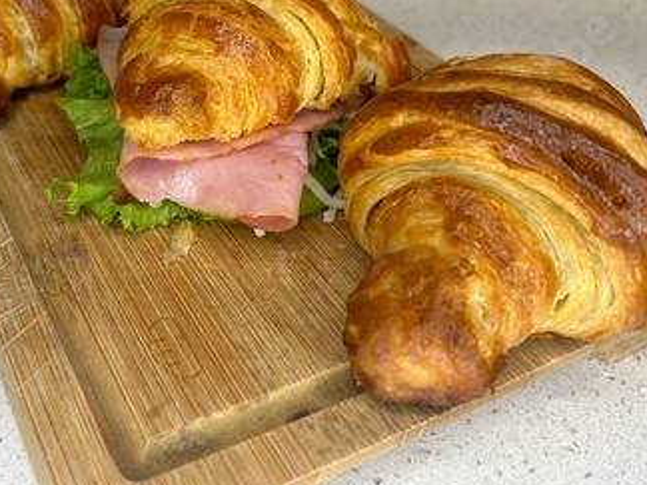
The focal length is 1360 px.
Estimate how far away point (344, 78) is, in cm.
52.7
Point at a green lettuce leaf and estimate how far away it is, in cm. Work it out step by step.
Position in the image: (108, 154)
Edges: (80, 140), (332, 192)
Span in the image = √((332 − 80)² + (192 − 140)²) = 257 px
Real span ≈ 10.1 cm
Depth = focal length × real span / span in the image = 1360 × 10.1 / 257 = 53.4 cm
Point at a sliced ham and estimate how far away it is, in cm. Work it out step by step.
Position in the image: (224, 164)
Edges: (124, 140), (304, 184)
Span in the image = √((304 − 124)² + (184 − 140)²) = 185 px
Real span ≈ 6.8 cm
Depth = focal length × real span / span in the image = 1360 × 6.8 / 185 = 50.0 cm
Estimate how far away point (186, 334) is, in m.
0.46
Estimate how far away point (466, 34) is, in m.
0.71
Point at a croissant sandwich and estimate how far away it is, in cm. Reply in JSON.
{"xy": [504, 222], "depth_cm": 43.8}
